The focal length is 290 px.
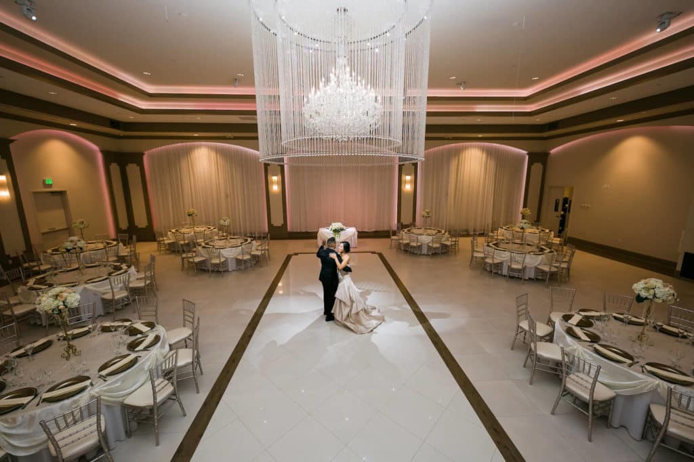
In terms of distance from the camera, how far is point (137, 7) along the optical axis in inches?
156

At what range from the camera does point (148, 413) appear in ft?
10.3

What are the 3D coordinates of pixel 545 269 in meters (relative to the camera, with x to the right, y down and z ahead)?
(4.70, 0.92, 6.78)

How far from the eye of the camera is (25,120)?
7281mm

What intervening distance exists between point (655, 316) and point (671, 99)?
193 inches

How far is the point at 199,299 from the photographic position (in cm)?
606

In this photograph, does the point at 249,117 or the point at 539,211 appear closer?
the point at 249,117

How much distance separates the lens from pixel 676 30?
14.7ft

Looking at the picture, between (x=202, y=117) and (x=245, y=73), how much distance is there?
327 centimetres

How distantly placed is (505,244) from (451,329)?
4148 mm

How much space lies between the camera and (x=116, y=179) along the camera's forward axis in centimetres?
1049

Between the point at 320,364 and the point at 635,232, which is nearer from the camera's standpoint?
the point at 320,364

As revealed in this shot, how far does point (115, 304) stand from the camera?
5633 millimetres

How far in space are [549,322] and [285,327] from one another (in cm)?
415

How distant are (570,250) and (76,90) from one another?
1170 cm

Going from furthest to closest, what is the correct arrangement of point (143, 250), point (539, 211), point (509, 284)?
point (539, 211), point (143, 250), point (509, 284)

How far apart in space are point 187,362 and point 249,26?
4983mm

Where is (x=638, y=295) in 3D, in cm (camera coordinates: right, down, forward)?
(345, 77, 338)

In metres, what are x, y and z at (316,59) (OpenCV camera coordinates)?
(-0.42, -2.32, 3.88)

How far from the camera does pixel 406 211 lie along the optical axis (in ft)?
38.7

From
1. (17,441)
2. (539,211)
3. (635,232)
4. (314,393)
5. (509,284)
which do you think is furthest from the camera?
(539,211)

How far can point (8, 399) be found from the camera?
97.3 inches
